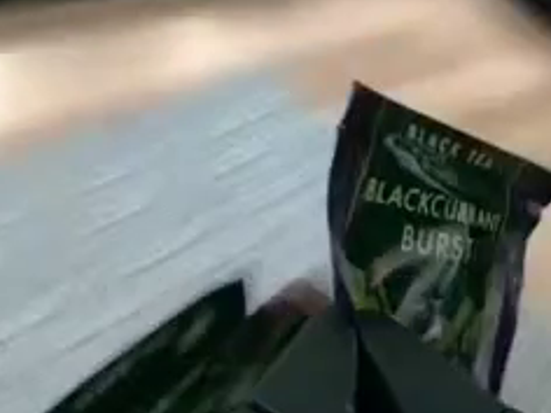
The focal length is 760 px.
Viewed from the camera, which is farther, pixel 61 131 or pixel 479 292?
pixel 61 131

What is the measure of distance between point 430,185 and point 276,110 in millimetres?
194

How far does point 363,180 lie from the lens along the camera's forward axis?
0.382 feet

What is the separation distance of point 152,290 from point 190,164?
5.9cm

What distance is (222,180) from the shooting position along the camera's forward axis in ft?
0.899

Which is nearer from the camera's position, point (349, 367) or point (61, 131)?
point (349, 367)

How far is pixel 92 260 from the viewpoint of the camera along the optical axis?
237mm

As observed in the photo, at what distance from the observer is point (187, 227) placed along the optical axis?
255 mm

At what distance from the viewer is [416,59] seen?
36.3cm

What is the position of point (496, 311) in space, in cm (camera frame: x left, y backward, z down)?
(-3.6, -12.3, 1.7)

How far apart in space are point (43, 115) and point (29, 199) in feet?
0.135

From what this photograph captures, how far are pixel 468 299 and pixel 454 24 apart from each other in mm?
306

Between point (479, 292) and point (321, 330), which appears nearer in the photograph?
point (321, 330)

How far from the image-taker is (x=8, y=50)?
0.293m

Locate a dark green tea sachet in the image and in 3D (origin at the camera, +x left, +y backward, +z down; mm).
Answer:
(442,236), at (-27, -120, 5)

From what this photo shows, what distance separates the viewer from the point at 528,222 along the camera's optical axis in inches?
4.97

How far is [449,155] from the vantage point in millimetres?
121

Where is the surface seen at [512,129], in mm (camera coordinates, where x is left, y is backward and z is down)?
(-108, -342, -35)
